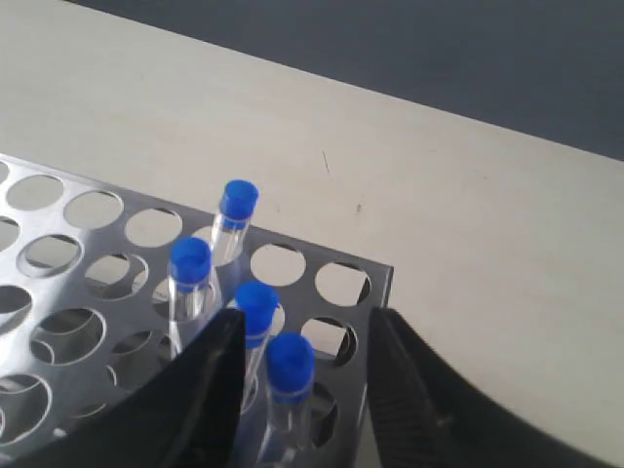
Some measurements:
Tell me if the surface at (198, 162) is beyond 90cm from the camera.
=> no
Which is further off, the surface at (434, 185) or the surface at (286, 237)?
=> the surface at (434, 185)
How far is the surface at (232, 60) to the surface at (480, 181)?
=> around 27.6cm
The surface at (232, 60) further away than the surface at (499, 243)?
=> yes
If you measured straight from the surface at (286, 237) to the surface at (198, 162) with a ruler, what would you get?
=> around 19.0cm
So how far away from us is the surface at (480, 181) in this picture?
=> around 39.1cm
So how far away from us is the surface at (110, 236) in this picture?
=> around 18.0cm
